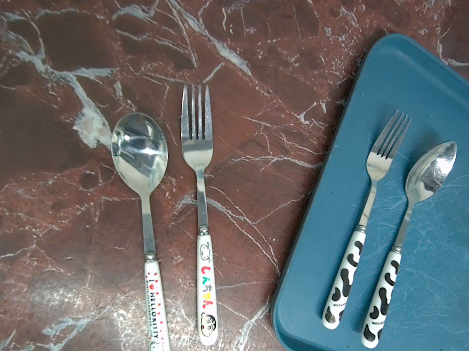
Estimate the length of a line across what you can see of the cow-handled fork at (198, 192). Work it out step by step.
Real size ≈ 18.3 cm
Edge pixels: (195, 87), (204, 344)
Size in pixels = √((204 - 195)² + (344 - 87)²) = 257 px
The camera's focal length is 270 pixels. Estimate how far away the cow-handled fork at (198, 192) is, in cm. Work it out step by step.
Distance = focal length × real size / size in pixels = 270 × 18.3 / 257 = 19.2 cm
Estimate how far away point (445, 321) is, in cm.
27.2
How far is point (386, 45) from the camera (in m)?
0.229
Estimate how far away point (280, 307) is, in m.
0.227
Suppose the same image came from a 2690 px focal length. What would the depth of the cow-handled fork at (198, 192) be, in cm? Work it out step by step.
Distance = focal length × real size / size in pixels = 2690 × 18.3 / 257 = 191.5 cm
